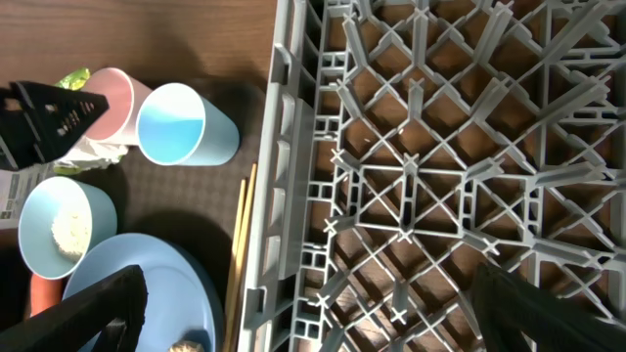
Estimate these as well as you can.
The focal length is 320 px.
1. What's the sideways direction that gets the gripper in line with the light blue cup at [188, 135]?
A) left
B) right
A)
2. Would moving the gripper left take it toward the pink cup at [111, 83]?
A) No
B) Yes
B)
